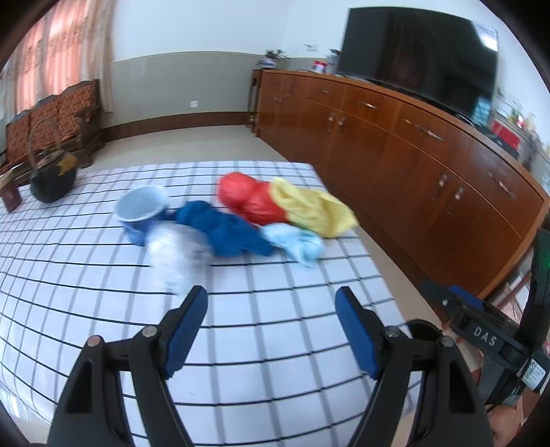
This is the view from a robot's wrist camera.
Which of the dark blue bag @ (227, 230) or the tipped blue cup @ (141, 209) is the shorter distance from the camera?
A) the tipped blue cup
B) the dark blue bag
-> B) the dark blue bag
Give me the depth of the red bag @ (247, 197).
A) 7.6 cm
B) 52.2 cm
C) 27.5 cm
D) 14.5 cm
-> C) 27.5 cm
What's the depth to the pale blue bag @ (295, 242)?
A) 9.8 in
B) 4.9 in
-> A) 9.8 in
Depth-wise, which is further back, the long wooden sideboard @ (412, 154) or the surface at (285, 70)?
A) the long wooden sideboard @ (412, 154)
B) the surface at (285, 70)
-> B) the surface at (285, 70)
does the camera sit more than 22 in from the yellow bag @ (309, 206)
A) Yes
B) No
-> B) No
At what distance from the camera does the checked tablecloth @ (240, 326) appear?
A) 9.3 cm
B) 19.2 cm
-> B) 19.2 cm
